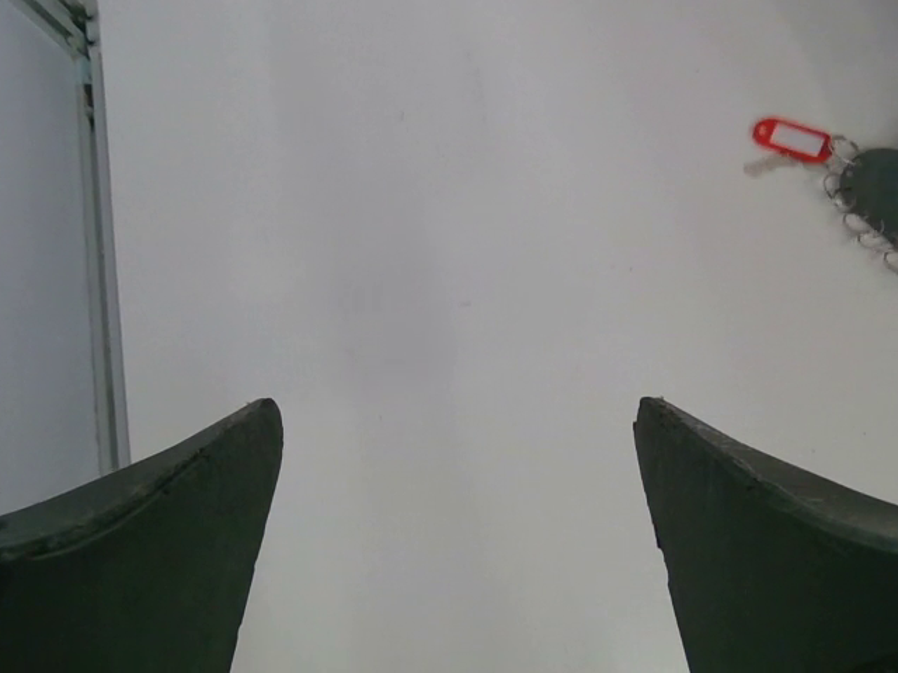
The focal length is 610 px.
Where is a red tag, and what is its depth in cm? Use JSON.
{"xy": [782, 136], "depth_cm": 38.7}
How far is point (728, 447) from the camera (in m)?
0.108
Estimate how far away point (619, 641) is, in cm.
33.0
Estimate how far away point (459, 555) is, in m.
0.357
